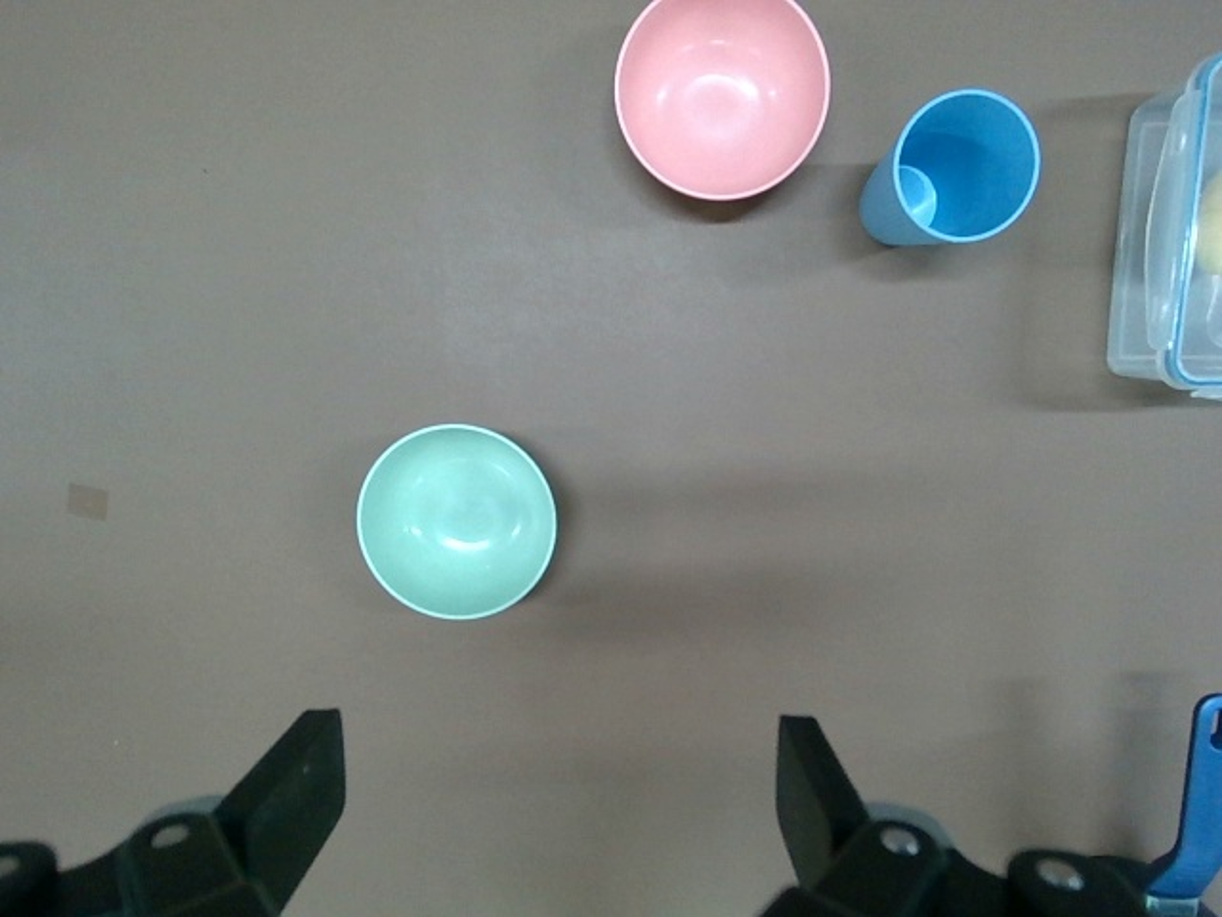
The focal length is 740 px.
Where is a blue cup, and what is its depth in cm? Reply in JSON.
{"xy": [957, 180], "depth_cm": 48.6}
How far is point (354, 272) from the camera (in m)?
0.530
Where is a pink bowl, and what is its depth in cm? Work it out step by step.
Position in the image: (722, 81)
Edge pixels: (615, 100), (827, 100)
Size in the image = 827 − 615 = 212 px
Actual size ≈ 13.4 cm
Depth = focal length × actual size ÷ size in the image = 740 × 13.4 ÷ 212 = 46.8 cm
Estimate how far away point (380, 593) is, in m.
0.562
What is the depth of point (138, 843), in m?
0.103
